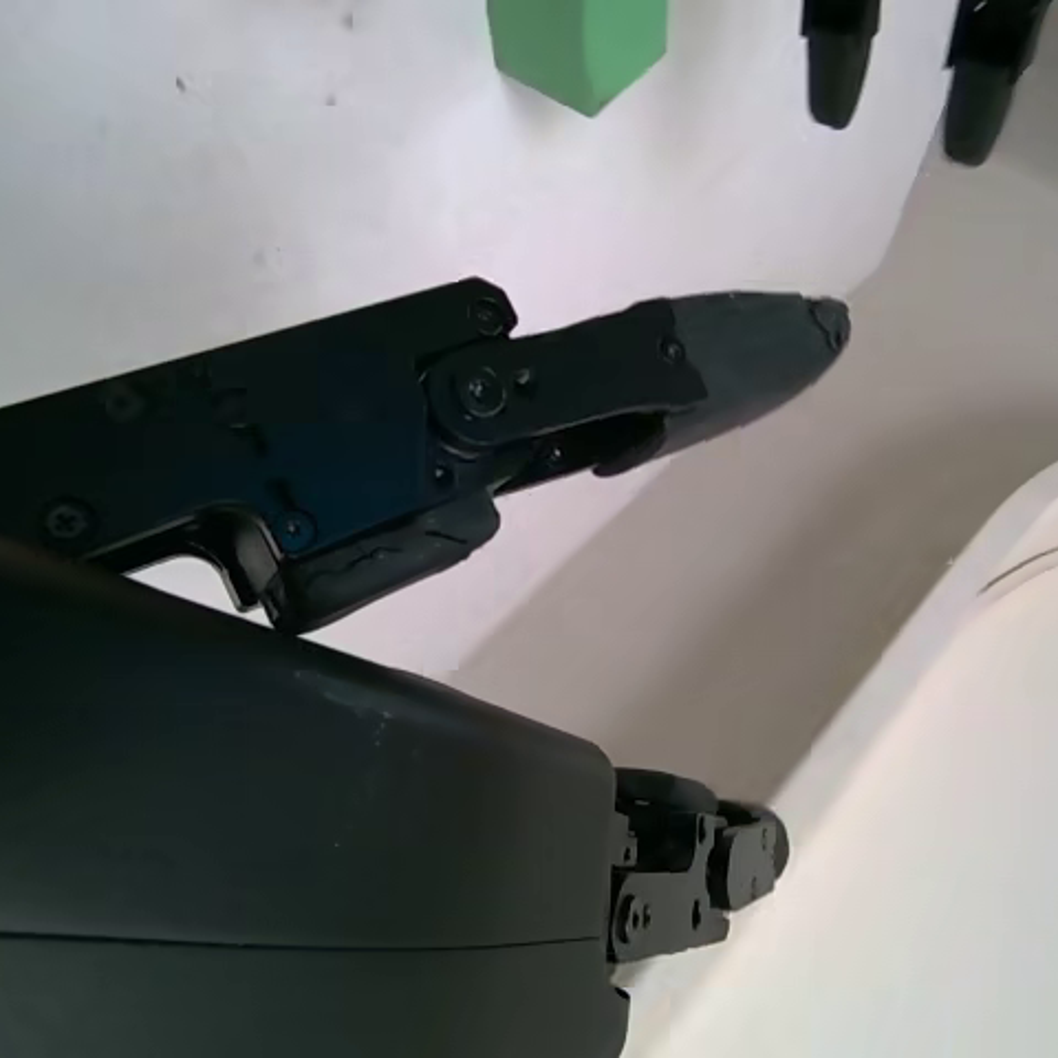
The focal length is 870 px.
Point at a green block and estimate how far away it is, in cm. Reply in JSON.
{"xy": [576, 49], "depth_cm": 29.7}
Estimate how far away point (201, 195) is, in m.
0.273
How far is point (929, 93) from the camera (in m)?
0.721
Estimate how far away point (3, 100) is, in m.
0.216
